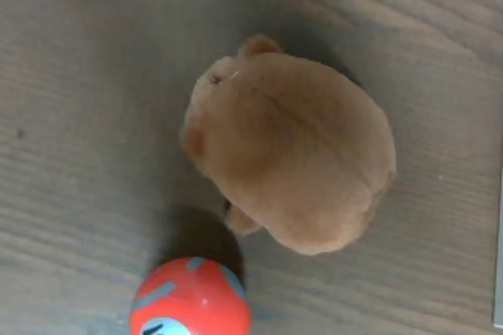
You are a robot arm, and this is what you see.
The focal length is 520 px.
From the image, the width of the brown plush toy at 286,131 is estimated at 10.1 cm.
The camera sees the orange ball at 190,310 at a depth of 23.1 cm.
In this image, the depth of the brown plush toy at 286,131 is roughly 22.7 cm.
